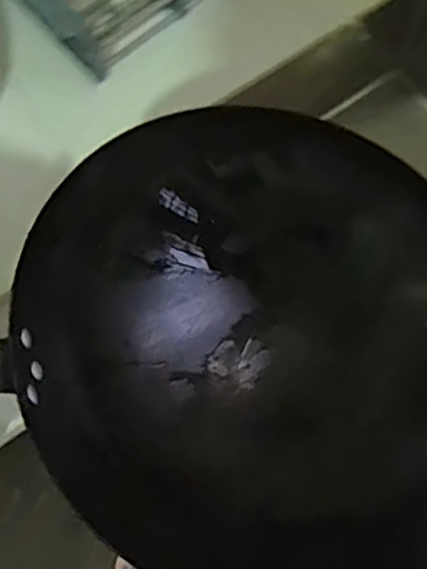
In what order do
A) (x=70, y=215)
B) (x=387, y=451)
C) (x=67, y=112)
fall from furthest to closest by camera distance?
(x=67, y=112)
(x=387, y=451)
(x=70, y=215)

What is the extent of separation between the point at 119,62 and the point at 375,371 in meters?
0.426

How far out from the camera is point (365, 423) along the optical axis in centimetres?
50.8

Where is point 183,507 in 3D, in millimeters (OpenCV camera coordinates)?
(-20, 149, 457)

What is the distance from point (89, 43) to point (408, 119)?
0.571m

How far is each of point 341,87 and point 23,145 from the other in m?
0.433

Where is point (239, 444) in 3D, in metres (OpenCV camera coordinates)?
(0.019, 0.115, 0.488)

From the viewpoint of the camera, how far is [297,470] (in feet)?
1.607

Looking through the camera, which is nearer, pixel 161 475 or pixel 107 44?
pixel 161 475

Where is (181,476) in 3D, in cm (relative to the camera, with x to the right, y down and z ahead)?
(-2.2, 13.1, 46.5)

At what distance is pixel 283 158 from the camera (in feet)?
1.552

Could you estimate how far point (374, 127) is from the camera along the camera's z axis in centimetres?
106.0

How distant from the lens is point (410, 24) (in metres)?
0.809

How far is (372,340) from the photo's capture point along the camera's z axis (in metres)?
0.541

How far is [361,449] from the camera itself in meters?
0.493

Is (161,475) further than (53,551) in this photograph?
No

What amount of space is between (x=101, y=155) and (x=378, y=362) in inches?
10.69

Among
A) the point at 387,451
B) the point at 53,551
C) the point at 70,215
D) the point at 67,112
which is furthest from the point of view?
the point at 53,551

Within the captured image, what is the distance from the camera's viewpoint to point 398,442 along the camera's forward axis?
1.602ft

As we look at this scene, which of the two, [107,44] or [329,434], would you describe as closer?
[329,434]

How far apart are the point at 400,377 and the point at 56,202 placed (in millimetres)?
294

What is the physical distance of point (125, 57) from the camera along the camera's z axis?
2.319 feet

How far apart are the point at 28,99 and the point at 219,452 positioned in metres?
0.426
